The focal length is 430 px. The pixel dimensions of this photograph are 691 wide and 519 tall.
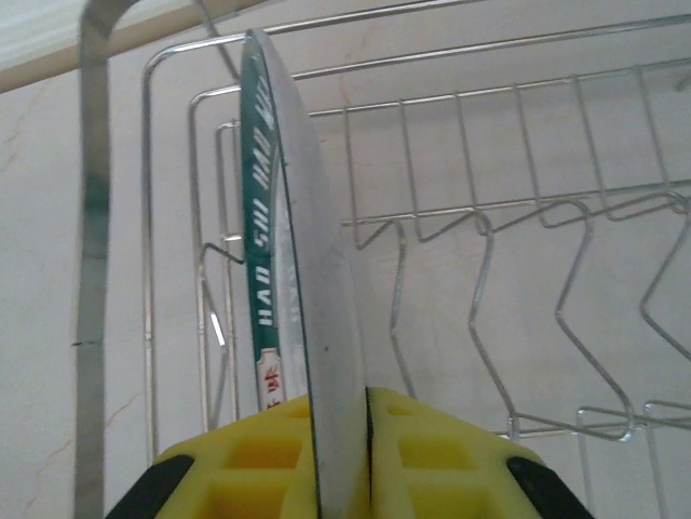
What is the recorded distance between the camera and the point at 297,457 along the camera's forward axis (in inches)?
2.66

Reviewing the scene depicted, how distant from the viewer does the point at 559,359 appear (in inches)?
8.58

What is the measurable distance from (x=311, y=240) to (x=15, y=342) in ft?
0.888

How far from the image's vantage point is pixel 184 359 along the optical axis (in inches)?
9.41

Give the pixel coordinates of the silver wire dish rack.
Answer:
(475, 205)

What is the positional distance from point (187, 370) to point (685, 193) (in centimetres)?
28.8

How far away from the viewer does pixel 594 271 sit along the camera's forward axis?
0.223 metres

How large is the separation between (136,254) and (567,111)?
0.262 metres

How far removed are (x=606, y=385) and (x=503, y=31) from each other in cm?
20.5

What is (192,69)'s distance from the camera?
10.40 inches

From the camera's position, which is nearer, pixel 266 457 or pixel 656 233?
pixel 266 457

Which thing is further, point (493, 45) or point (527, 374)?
point (493, 45)

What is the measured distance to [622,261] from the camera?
0.222 metres

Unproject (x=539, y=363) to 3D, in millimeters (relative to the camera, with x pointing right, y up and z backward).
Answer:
(102, -54, -219)

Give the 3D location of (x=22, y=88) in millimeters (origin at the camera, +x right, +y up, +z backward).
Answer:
(-210, 112, -275)

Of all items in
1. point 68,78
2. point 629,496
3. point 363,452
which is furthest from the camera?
point 68,78

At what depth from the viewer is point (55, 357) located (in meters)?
0.247

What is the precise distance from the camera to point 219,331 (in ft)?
0.779
